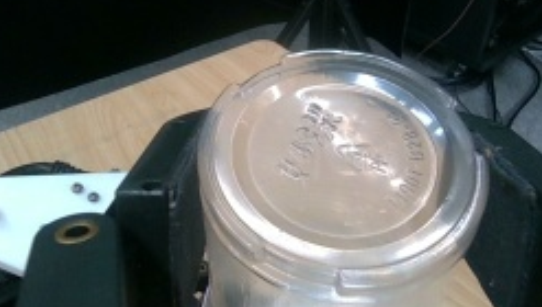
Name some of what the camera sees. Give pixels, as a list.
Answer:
- clear cup [334,226]

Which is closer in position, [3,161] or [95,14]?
[3,161]

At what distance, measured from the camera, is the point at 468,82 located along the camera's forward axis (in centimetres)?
163.3

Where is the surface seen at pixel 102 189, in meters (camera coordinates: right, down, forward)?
(-0.065, 0.014, 0.186)

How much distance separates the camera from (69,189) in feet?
0.587

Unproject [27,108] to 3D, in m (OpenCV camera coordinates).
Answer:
(-0.689, -0.129, 1.358)

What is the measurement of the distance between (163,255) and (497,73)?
1855 mm

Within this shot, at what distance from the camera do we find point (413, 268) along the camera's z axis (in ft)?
0.249

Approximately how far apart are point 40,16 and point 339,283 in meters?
1.305

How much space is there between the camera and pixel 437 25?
5.117 ft

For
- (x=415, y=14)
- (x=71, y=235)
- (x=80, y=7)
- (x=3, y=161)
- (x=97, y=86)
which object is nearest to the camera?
(x=71, y=235)

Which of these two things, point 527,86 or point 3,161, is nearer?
point 3,161

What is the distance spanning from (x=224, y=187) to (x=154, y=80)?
546 millimetres

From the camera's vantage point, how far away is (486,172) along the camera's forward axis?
8.4 centimetres

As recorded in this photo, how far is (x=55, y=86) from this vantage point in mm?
1326

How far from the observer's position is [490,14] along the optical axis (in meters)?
1.450

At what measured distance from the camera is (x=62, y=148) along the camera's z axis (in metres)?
0.507
